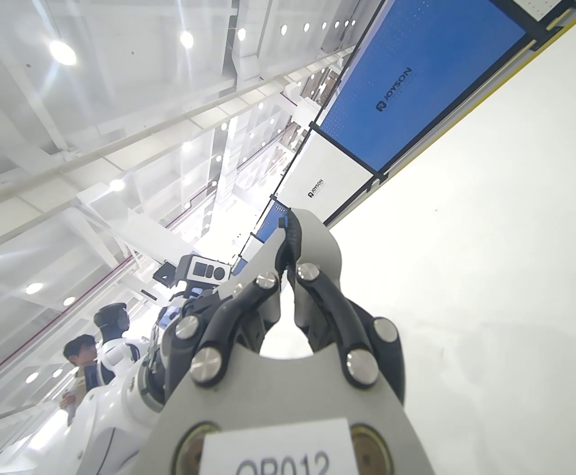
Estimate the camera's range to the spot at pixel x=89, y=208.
2.95 m.
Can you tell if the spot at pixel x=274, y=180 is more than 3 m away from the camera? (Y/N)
Y
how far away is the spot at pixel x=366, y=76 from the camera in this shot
The camera is 1.63 m from the spot at pixel x=366, y=76.
